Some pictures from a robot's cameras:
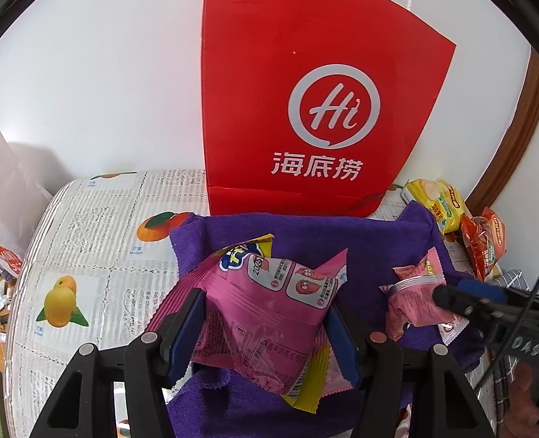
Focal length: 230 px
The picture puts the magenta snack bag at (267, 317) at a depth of 9.6cm.
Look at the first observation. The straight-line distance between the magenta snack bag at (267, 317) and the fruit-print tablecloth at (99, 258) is 23.0cm.
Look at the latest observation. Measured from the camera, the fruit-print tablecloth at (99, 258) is 21.0cm away.
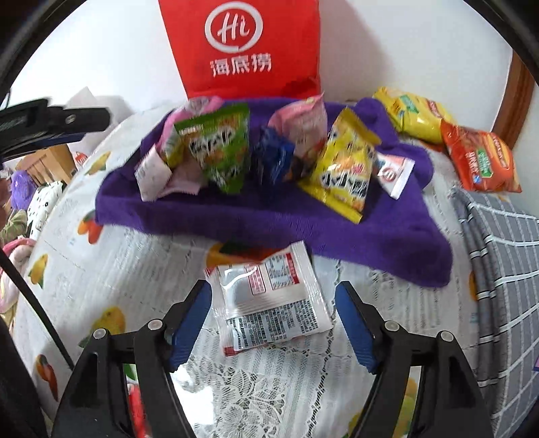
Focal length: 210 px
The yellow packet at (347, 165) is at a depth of 15.1cm.
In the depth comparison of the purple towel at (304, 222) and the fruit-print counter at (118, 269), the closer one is the purple towel.
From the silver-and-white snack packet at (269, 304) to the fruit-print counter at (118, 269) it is 16.1cm.
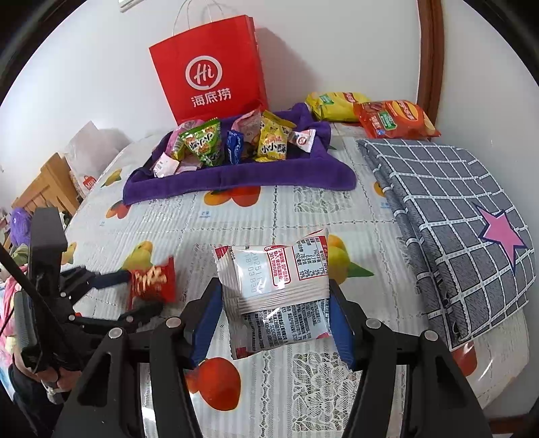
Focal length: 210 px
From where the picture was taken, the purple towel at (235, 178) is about 28.5cm away.
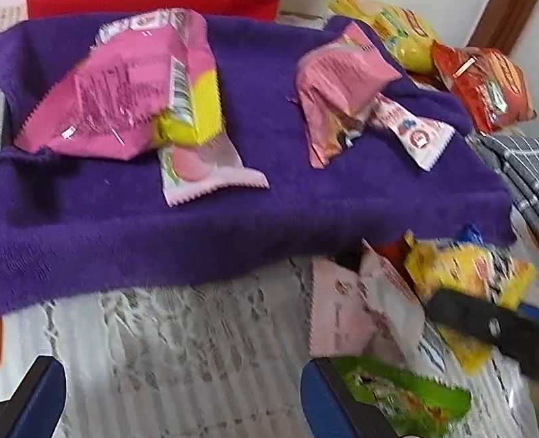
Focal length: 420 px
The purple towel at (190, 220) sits 17.3cm from the camera.
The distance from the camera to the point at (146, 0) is 29.8cm.
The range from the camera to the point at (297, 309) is 20.3cm.
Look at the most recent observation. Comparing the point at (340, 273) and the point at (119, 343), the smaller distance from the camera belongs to the point at (119, 343).
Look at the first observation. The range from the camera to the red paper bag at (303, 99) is 16.6cm.
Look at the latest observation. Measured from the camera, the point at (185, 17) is 22.2cm away.
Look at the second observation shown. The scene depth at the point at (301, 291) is 14.2cm.
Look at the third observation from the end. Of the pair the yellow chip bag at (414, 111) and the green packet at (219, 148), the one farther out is the yellow chip bag.
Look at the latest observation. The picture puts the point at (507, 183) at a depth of 36.0cm.
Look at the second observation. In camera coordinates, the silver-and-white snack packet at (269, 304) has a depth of 13.4cm.
